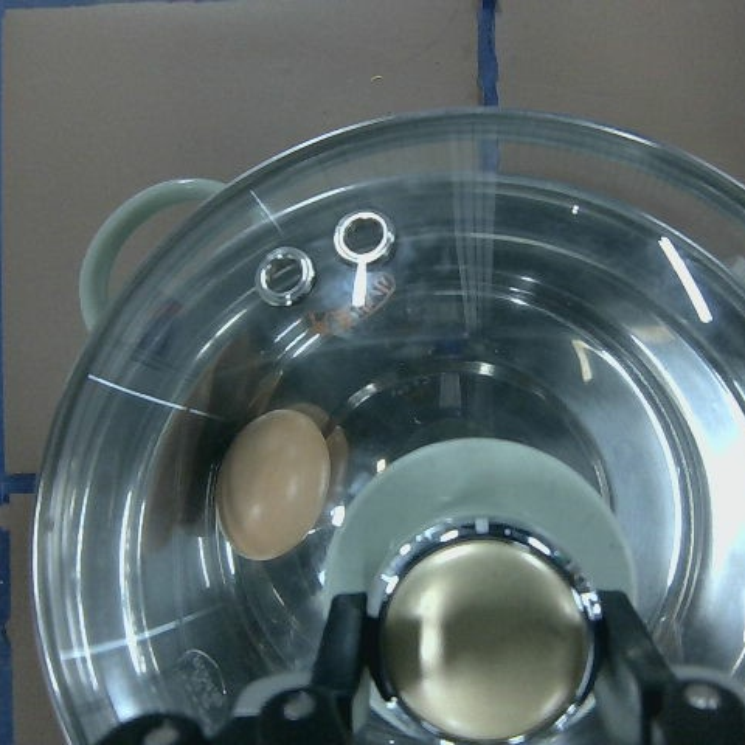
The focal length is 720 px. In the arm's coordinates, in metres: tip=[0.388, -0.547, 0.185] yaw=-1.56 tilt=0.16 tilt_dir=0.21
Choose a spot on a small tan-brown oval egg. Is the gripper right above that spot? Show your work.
Small tan-brown oval egg: at (273, 474)
Going straight down, the gripper lands at: (478, 637)
Gap right in the image ≈ -0.072 m
Gap up in the image ≈ 0.030 m
Image right, in the arm's axes = (cos(yaw), sin(yaw)) = (cos(-1.56), sin(-1.56)) = (0.011, -1.000)
Image up, in the arm's axes = (-sin(yaw), cos(yaw)) = (1.000, 0.011)
Move = gap right × image right + gap up × image up = -0.072 × (0.011, -1.000) + 0.030 × (1.000, 0.011) = (0.029, 0.072) m
Target = tip + move = (0.388, -0.547) + (0.029, 0.072) = (0.417, -0.475) m
Length of the move = √(0.029² + 0.072²) = 0.078 m
Lined up (within 0.02 m)? 0.078 ≥ 0.02, so no
